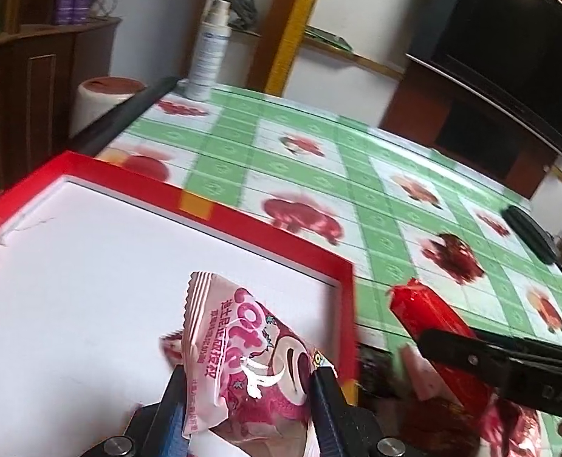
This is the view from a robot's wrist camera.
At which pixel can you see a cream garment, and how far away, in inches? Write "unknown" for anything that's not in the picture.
unknown
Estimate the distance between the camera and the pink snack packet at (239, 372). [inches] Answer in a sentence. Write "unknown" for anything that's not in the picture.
Its depth is about 3.9 in.
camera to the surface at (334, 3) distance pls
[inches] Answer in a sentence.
That's 54.5 in.
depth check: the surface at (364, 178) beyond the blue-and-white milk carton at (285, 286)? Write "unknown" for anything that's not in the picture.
unknown
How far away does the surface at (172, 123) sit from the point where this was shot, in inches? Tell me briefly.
18.7 in from the camera.
